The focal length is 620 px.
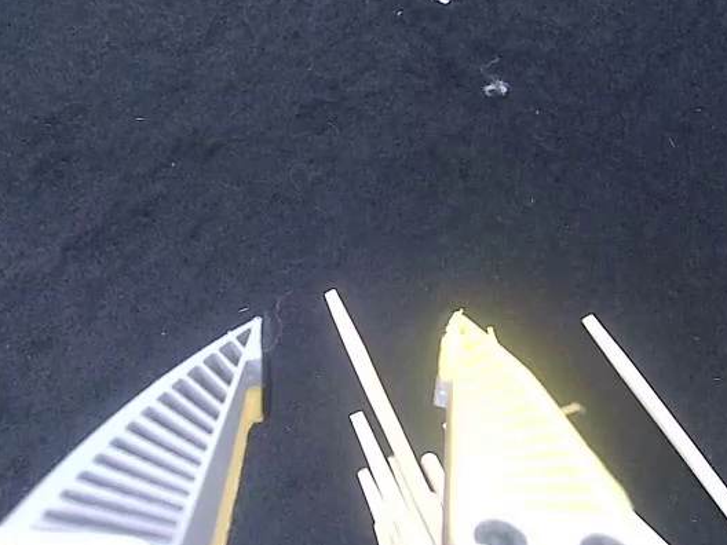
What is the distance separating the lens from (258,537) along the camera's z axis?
0.188m

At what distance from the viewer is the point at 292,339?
198 millimetres

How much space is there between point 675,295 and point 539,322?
50mm

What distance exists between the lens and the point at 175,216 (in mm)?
197

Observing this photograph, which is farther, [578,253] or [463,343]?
[578,253]

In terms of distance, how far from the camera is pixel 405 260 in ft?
0.677

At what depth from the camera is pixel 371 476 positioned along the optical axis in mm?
195

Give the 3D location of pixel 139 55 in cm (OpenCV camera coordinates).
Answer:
(-7.4, -7.1, 20.1)

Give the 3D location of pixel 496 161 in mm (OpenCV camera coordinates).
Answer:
(45, -38, 216)

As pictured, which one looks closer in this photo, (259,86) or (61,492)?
(61,492)

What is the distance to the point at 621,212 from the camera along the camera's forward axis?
22.1 cm

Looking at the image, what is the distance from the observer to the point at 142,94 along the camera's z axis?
0.200 metres

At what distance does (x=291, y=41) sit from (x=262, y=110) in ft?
0.086

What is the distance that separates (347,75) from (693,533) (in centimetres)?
18.7

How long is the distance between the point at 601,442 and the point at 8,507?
0.182m

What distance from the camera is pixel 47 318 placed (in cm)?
18.8

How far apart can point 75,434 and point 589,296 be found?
0.169 metres

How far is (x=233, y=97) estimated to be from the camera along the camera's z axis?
20.4 centimetres

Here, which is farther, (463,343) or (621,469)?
(621,469)

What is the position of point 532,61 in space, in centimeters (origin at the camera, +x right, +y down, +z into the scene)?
(6.0, -7.5, 22.3)

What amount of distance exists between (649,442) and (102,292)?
18.1cm

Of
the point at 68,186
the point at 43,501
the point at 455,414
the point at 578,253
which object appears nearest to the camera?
the point at 43,501

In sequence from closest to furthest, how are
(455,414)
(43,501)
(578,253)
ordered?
(43,501)
(455,414)
(578,253)
